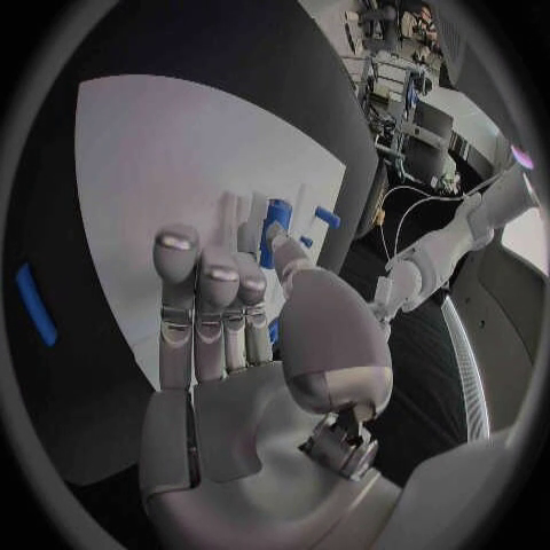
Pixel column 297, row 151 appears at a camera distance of 16.4 cm.
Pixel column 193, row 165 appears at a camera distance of 9.5 cm.
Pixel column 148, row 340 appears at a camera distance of 12.2 cm.
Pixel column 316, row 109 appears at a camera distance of 15.6 cm.
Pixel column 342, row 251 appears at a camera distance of 57.6 cm.
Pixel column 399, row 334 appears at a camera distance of 118.3 cm.
